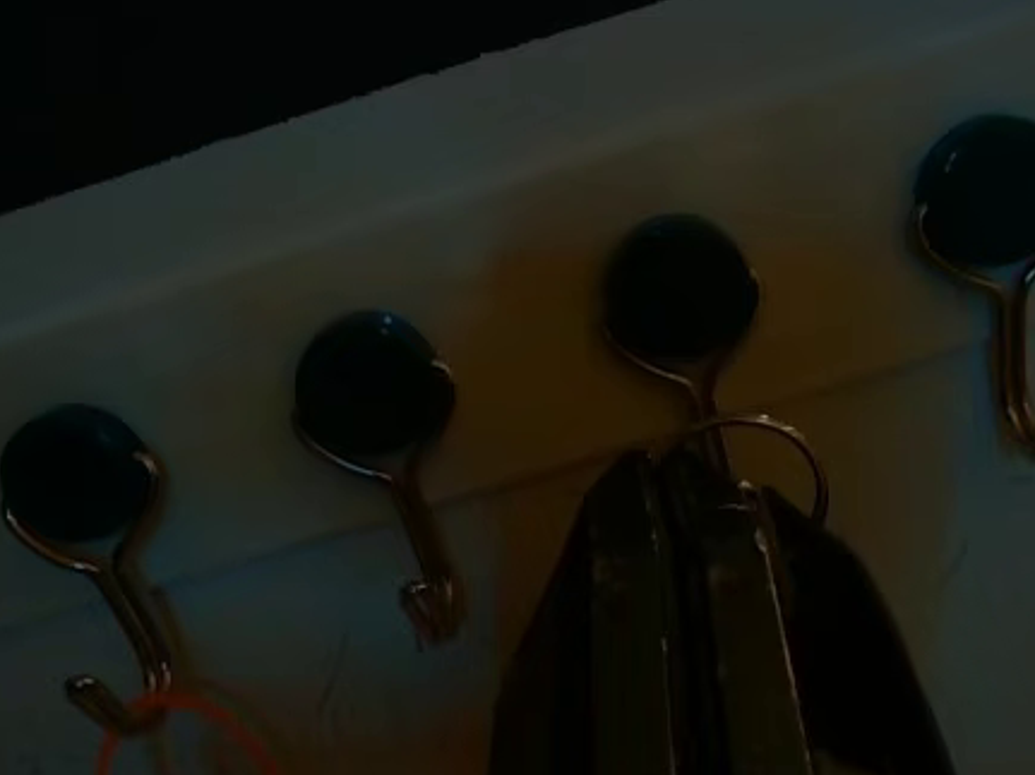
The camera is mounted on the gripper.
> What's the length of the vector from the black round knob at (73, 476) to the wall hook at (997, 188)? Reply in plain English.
Looks like 11.5 cm.
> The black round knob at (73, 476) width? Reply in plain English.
It measures about 1.8 cm.
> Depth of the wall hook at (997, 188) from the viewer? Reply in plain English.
I'd estimate 11.1 cm.
